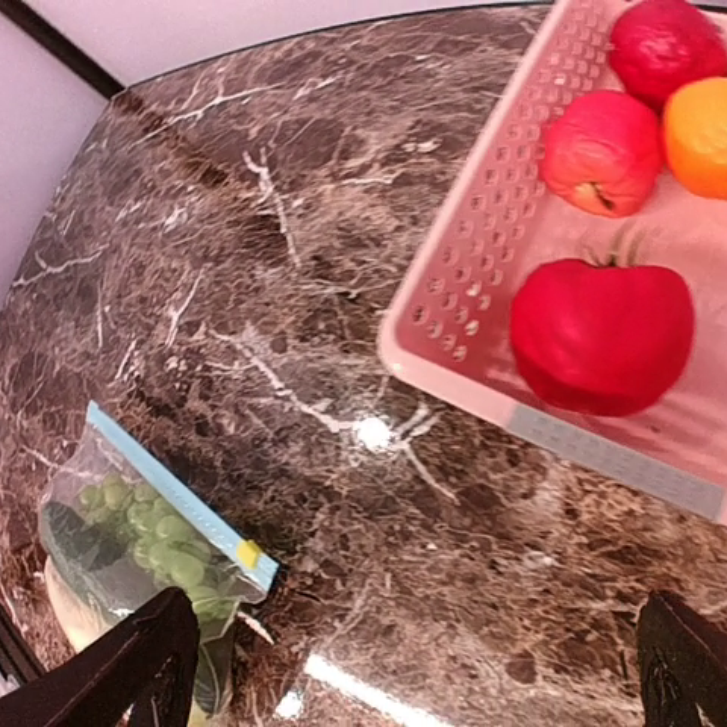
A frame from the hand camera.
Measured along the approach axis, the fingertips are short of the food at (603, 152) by eighteen centimetres.
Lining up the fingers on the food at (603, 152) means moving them nine centimetres to the right and eight centimetres up.
